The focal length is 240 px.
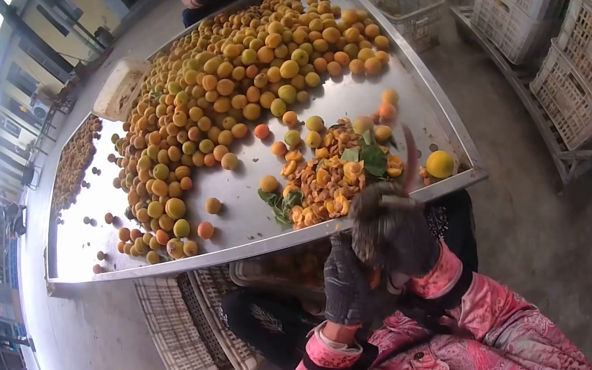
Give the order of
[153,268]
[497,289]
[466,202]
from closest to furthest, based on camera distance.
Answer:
[497,289], [466,202], [153,268]

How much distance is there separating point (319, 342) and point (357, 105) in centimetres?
47.8

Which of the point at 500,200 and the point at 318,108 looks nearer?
the point at 318,108

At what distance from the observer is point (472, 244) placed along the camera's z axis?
14.26 inches

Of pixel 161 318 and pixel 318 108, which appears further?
pixel 161 318

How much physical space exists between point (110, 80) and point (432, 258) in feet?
4.378

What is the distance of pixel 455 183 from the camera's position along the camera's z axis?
0.349 meters

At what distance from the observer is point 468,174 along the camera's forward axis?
34.4 centimetres

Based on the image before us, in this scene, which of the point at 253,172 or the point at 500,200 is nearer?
the point at 253,172

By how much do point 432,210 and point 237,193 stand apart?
41.6cm

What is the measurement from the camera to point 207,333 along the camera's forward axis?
0.832 meters

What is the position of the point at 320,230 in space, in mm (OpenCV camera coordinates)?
(41, 77, 405)

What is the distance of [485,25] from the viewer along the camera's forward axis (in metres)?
0.606

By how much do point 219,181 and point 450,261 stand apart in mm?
520

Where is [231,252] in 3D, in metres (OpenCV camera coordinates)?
(-0.126, 0.130, 0.443)

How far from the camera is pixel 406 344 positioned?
30.4cm

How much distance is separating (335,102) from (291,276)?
0.531 m

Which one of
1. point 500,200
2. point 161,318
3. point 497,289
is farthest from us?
point 161,318

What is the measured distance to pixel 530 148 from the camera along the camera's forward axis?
1.895 feet

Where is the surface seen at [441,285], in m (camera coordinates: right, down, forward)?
(0.171, 0.124, 0.232)

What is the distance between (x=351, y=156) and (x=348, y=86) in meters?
0.221

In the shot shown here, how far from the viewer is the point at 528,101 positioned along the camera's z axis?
0.535 m

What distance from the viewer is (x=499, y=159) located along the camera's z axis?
65.9 cm
